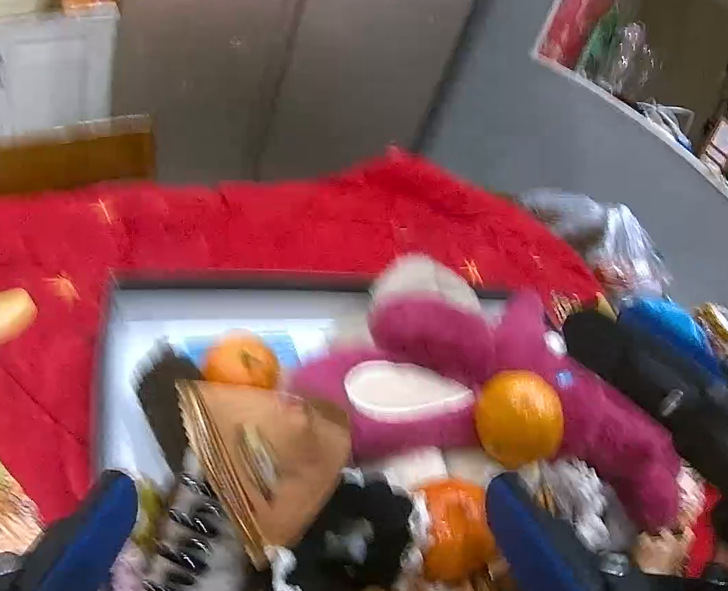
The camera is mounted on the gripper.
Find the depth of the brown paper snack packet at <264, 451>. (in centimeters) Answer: Approx. 10.2 cm.
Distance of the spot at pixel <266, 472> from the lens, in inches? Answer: Approx. 4.0 in.
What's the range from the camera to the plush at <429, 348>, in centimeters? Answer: Approx. 17.1 cm.
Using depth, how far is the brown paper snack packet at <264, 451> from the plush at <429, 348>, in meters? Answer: Approx. 0.089 m.
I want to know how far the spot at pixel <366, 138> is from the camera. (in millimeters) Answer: Approx. 1216 mm.
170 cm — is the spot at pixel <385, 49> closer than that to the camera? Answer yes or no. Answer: Yes.
